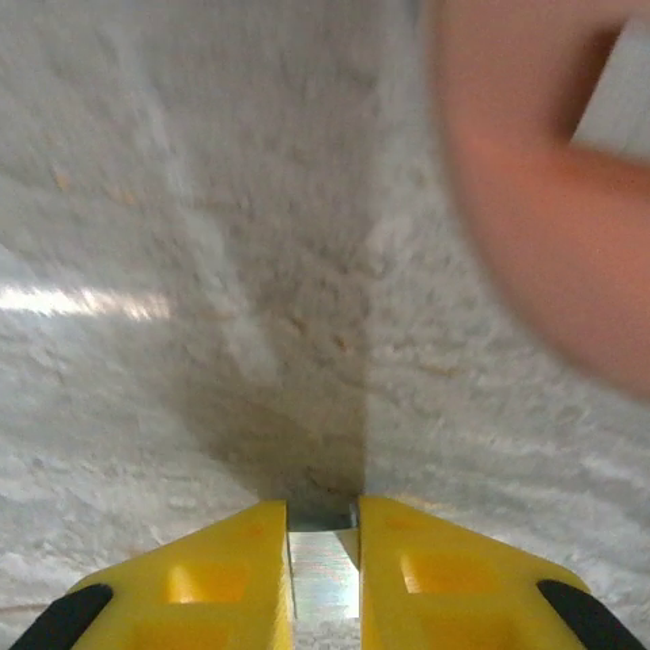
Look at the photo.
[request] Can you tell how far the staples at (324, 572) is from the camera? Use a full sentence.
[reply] The distance from the camera to the staples at (324, 572) is 10.0 cm.
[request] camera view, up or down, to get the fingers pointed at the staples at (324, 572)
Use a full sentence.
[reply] In the gripper's camera frame, the direction toward the staples at (324, 572) is down.
